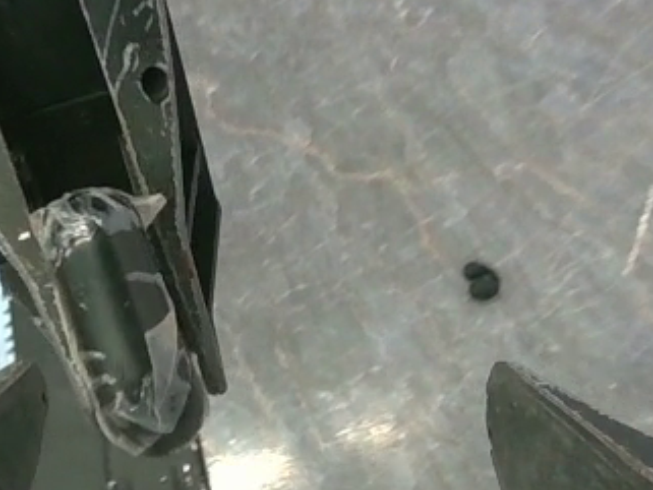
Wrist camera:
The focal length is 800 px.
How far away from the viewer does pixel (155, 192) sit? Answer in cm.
~20.4 centimetres

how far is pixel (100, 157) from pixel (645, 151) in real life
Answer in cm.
~42.7 centimetres

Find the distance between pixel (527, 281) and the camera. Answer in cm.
~52.1 centimetres

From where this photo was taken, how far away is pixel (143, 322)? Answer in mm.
~178 millimetres

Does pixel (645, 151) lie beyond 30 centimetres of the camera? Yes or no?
yes

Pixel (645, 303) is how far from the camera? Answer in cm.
~50.3 centimetres

